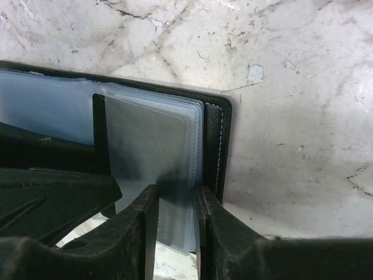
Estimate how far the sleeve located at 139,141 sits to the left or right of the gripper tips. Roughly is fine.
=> Left: 2 centimeters.
